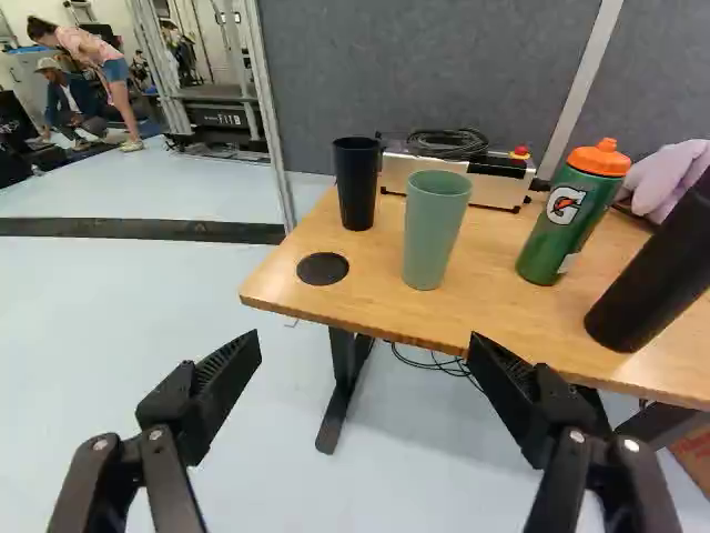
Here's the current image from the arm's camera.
I'd like to know which is nearer the camera: the spot at pixel (189, 282) or the tall black bottle @ (661, 268). Answer: the tall black bottle @ (661, 268)
Where in the image can you see the black cup? Answer: (358, 183)
Point to the orange-capped green bottle, then give the depth in inches. Answer: (570, 223), 14.5 inches
The spot at pixel (394, 323) closer than 30 inches to the lens? Answer: yes
Is the spot at pixel (485, 210) less than 10 inches out from the lens? Answer: no
what depth is the flat black disc at
(Unit: inches) Answer: 18.4 inches
